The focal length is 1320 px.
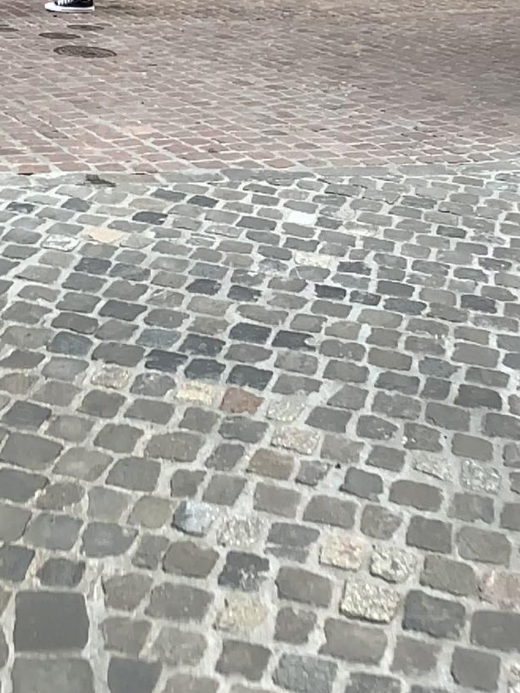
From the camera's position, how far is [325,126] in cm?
472

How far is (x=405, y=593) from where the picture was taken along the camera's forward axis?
2.27m

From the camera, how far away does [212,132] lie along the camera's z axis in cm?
456

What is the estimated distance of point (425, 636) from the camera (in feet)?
7.12

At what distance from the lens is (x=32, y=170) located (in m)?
4.02

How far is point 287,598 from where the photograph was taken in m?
2.23

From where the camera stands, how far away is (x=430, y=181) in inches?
166

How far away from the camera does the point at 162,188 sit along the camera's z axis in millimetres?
3977
